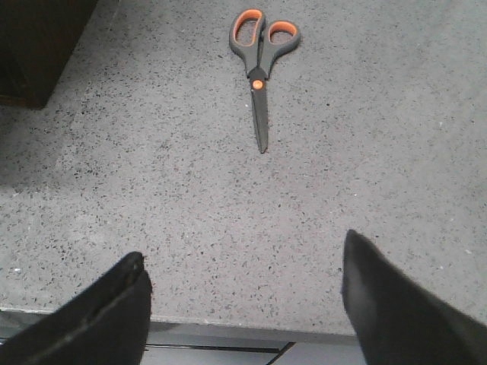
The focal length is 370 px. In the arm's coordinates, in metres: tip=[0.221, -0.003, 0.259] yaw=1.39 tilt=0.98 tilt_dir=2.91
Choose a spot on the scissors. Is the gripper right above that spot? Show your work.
Scissors: pixel (259, 55)
Spot straight below the gripper: (233, 363)
Offset right in the image ≈ 0.026 m
Offset up in the image ≈ 0.296 m
Image right, in the arm's axes = (cos(yaw), sin(yaw)) = (cos(1.39), sin(1.39)) = (0.180, 0.984)
Image up, in the arm's axes = (-sin(yaw), cos(yaw)) = (-0.984, 0.180)
Move = offset right × image right + offset up × image up = 0.026 × (0.180, 0.984) + 0.296 × (-0.984, 0.180) = (-0.287, 0.079) m
Goal = tip + move = (0.221, -0.003) + (-0.287, 0.079) = (-0.066, 0.076) m
Distance to move = √((-0.287)² + 0.079²) = 0.298 m
Lined up (within 0.02 m)? 0.298 ≥ 0.02, so no
